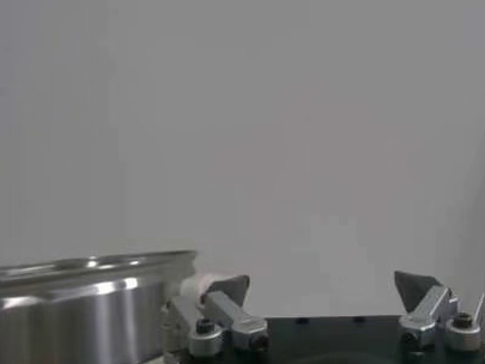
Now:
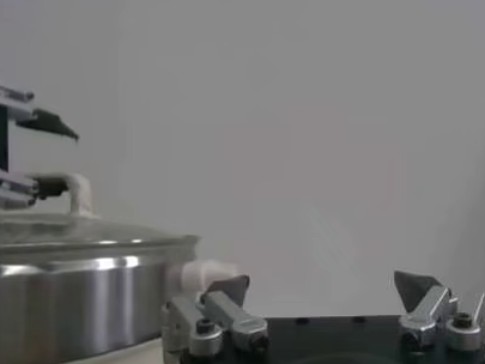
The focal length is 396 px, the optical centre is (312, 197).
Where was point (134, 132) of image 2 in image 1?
[132, 148]
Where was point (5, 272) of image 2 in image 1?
[7, 305]
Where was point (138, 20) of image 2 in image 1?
[128, 37]
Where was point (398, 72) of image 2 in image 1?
[390, 67]
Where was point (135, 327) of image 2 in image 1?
[139, 347]
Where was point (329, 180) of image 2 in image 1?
[329, 181]
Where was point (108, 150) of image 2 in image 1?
[108, 167]
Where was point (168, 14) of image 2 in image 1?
[157, 29]
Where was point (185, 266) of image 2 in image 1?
[183, 281]
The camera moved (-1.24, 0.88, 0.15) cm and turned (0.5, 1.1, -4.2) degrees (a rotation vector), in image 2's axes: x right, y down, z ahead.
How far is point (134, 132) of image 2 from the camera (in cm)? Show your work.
In image 1: (132, 148)
Lens distortion: small
Corrected for the turn = (132, 148) rotated by (-0.5, -1.1, 4.2) degrees = (127, 138)
Parallax in x = 127 − 134 = -7 px, too small to triangulate
Estimated depth ≈ 66.9 cm
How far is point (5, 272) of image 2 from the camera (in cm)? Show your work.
In image 1: (7, 305)
Lens distortion: too large to triangulate
Estimated depth ≈ 22.7 cm
